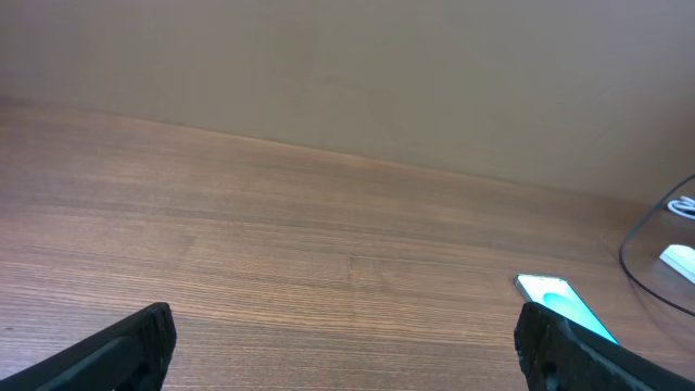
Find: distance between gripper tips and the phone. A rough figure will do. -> Approximately 15 inches
